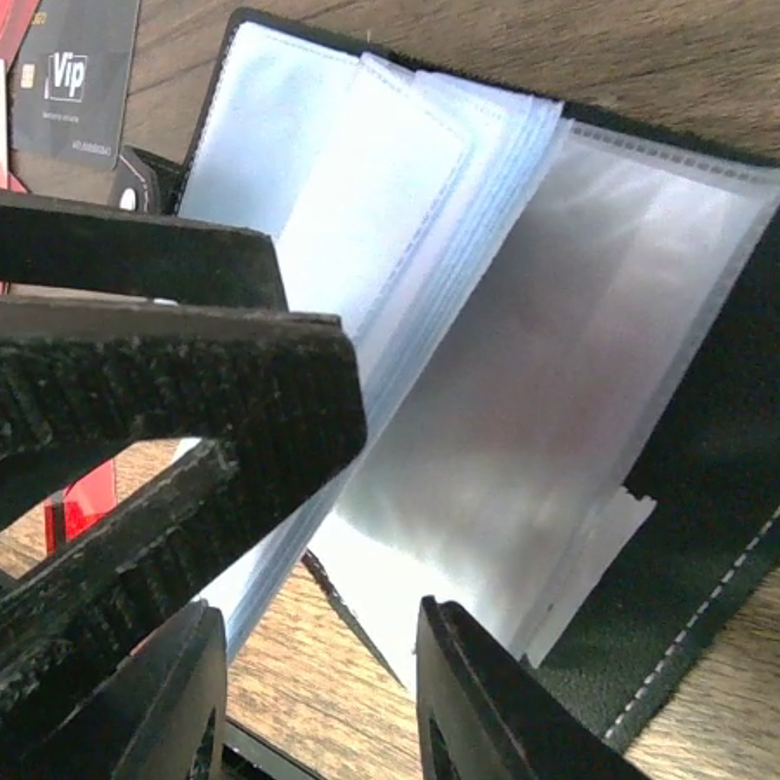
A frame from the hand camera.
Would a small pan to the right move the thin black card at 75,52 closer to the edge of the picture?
yes
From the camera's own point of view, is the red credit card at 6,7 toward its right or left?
left
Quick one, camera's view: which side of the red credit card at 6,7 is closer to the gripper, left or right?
right
